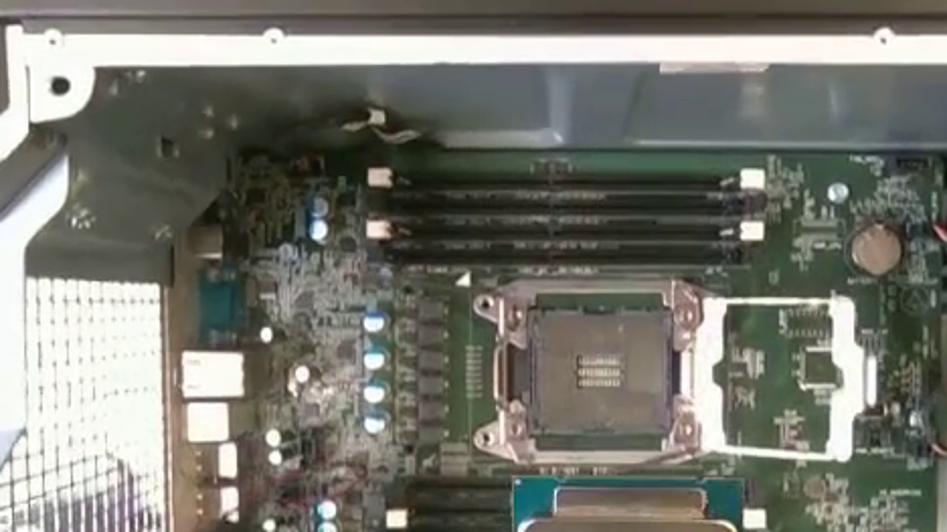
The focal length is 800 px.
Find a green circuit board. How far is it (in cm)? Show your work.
Location: (842, 233)
Endpoints: (319, 399), (932, 408)
Span in pixels = √((932 − 319)² + (408 − 399)²) = 613 px
Real span ≈ 25.5 cm
Depth = focal length × real span / span in pixels = 800 × 25.5 / 613 = 33.3 cm
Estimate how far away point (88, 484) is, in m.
0.247
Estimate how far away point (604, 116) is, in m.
0.279
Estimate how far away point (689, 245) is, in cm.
32.8
